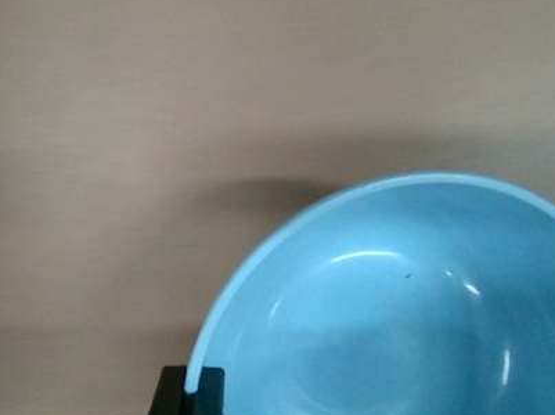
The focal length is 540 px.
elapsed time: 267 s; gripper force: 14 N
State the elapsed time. 267 s
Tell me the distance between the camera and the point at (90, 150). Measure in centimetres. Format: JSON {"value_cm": 20.0}
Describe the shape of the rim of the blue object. Round
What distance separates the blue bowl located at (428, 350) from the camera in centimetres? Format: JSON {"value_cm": 19.0}
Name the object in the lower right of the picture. A blue bowl
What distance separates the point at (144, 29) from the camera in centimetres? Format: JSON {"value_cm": 19.8}
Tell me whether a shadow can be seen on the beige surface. Yes, there is a shadow on the beige surface.
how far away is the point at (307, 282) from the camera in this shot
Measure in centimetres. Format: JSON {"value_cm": 18.4}
